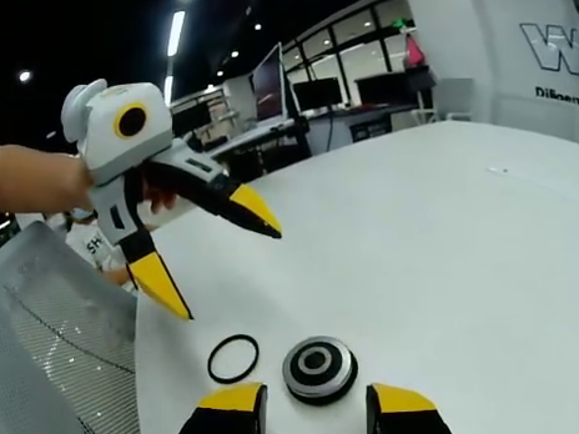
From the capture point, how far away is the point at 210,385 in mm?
155

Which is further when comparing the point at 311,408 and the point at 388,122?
the point at 388,122

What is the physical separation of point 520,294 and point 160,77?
4.33m

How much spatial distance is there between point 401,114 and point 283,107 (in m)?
1.54

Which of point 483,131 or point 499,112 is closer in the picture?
point 483,131

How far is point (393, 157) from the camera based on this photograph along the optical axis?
52.7cm

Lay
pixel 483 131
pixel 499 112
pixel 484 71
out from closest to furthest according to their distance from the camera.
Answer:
pixel 483 131 < pixel 499 112 < pixel 484 71

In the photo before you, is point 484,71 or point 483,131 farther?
point 484,71

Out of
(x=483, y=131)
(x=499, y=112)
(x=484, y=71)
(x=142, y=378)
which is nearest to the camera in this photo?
(x=142, y=378)

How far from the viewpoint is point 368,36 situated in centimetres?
260.6

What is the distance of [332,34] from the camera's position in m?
2.99

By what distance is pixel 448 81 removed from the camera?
5.282ft

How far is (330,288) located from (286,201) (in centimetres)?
24.1

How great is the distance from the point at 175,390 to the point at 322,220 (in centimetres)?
25.9

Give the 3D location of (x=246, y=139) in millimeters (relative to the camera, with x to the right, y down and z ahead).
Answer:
(-116, -208, 675)

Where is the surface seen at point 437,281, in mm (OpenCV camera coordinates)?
(119, 49, 184)

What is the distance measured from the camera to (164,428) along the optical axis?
0.13 meters

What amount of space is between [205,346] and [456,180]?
402 mm

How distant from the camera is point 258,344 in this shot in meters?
0.18

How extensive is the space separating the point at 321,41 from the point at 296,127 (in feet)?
11.22

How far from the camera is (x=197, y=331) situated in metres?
0.21

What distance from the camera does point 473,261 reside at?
0.19 metres

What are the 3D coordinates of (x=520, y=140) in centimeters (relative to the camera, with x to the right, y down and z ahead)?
(62.4, -24.7, 50.0)
